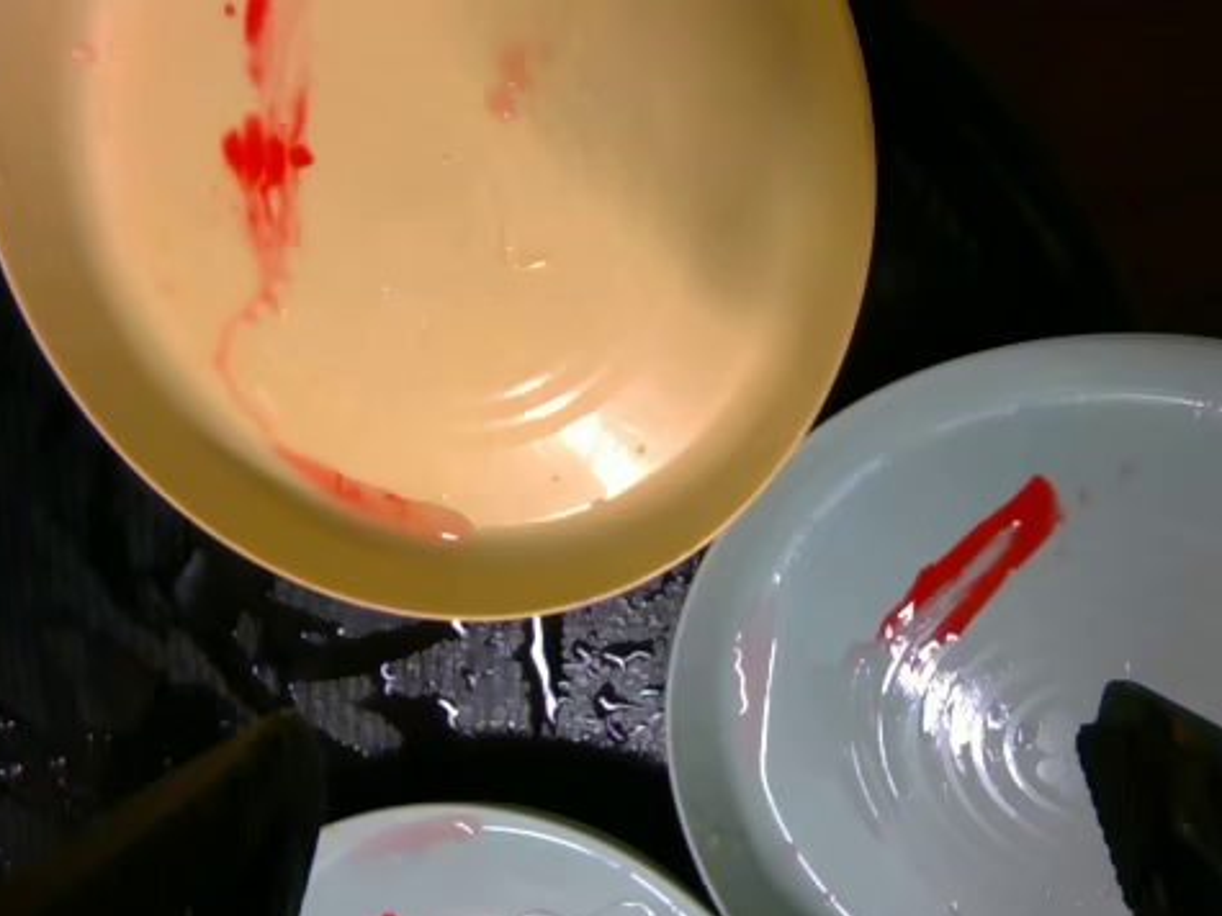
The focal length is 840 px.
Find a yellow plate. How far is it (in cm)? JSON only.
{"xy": [436, 245], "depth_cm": 18.4}
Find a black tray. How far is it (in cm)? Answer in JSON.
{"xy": [86, 641], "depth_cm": 23.2}
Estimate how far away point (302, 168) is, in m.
0.181
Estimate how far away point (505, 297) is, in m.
0.187
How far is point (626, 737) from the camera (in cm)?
22.2
